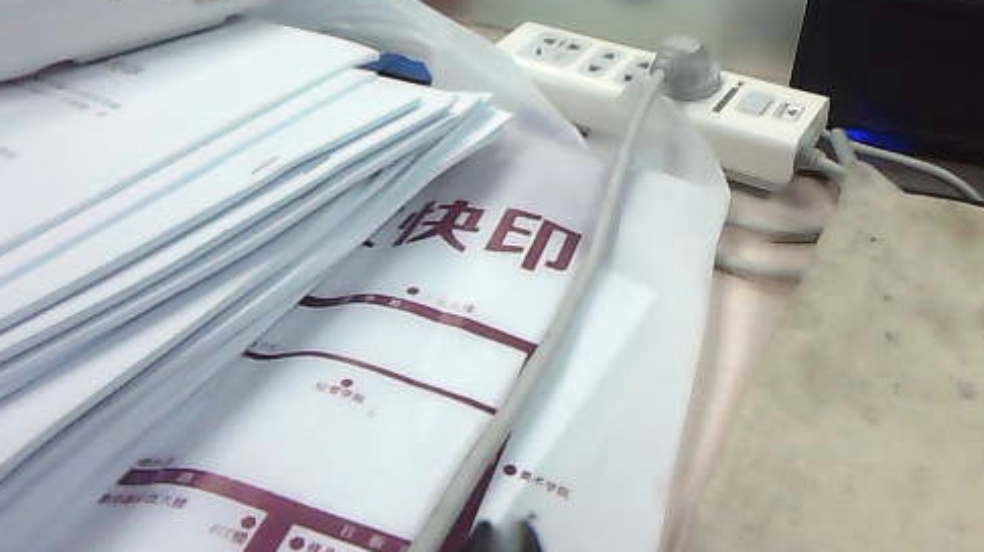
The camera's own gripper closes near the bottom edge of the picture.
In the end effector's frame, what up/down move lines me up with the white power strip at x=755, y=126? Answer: 5.2 inches down
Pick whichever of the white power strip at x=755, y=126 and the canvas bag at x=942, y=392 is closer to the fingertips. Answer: The canvas bag
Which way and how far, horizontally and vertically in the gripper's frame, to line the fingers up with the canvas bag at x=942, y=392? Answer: 5.4 inches right / 6.3 inches down
